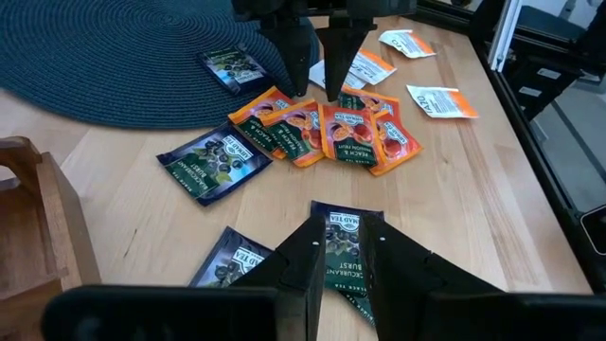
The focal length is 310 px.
[INFO] approach-axis distance from the gripper tips to the dark sachet at (343, 248): 11 cm
[INFO] TCP lateral offset to the dark sachet at (343, 248): Right: 2 cm
